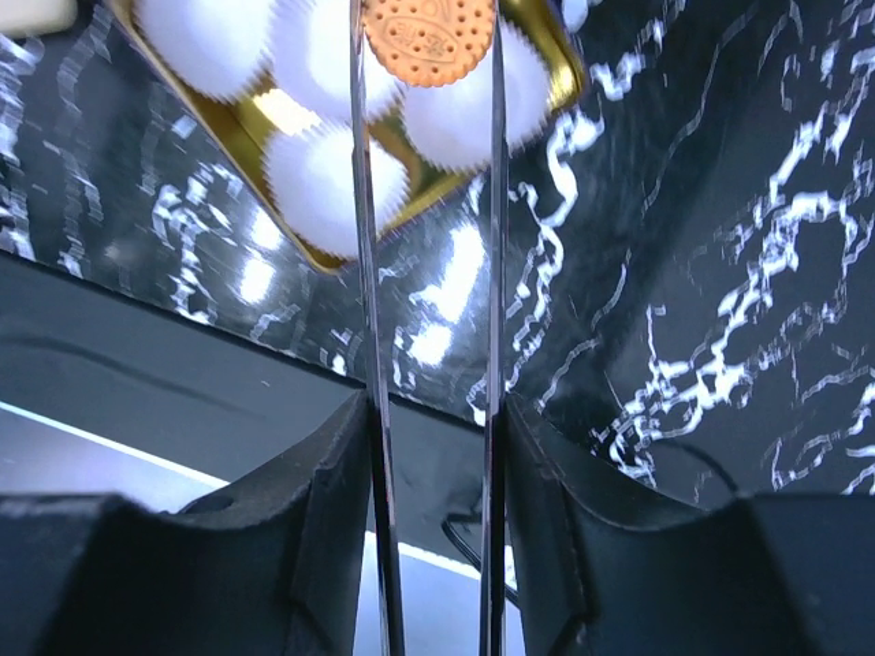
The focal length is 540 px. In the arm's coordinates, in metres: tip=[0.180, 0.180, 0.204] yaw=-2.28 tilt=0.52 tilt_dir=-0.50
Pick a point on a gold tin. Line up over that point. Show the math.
Gold tin: pixel (241, 123)
Going straight down, the gripper lands at: (476, 252)
Error right in the picture ~ -0.125 m
Error up in the picture ~ 0.076 m
Picture right, in the arm's axes = (cos(yaw), sin(yaw)) = (cos(-2.28), sin(-2.28)) = (-0.651, -0.759)
Picture up, in the arm's axes = (-sin(yaw), cos(yaw)) = (0.759, -0.651)
Move = error right * picture right + error up * picture up = -0.125 * (-0.651, -0.759) + 0.076 * (0.759, -0.651) = (0.139, 0.045) m
Goal = tip + move = (0.180, 0.180) + (0.139, 0.045) = (0.319, 0.225) m
Distance to move = sqrt(0.139**2 + 0.045**2) = 0.146 m
Lined up to begin with (within 0.02 m)? 0.146 >= 0.02, so no
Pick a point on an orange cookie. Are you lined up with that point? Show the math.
Orange cookie: pixel (429, 41)
Going straight down, the gripper lands at: (476, 252)
Error right in the picture ~ -0.005 m
Error up in the picture ~ 0.095 m
Picture right, in the arm's axes = (cos(yaw), sin(yaw)) = (cos(-2.28), sin(-2.28)) = (-0.651, -0.759)
Picture up, in the arm's axes = (-sin(yaw), cos(yaw)) = (0.759, -0.651)
Move = error right * picture right + error up * picture up = -0.005 * (-0.651, -0.759) + 0.095 * (0.759, -0.651) = (0.075, -0.058) m
Goal = tip + move = (0.180, 0.180) + (0.075, -0.058) = (0.255, 0.122) m
Distance to move = sqrt(0.075**2 + (-0.058)**2) = 0.095 m
Lined up (within 0.02 m)? 0.095 >= 0.02, so no
